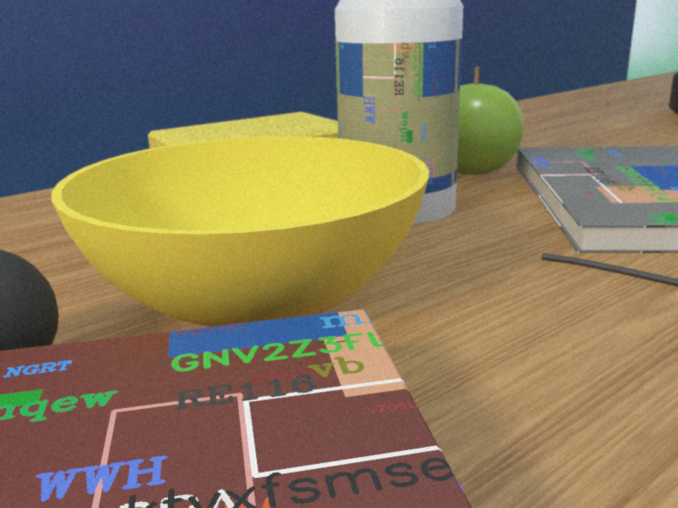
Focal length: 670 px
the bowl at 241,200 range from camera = 303 millimetres
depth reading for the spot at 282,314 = 214 millimetres
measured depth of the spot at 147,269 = 195 millimetres
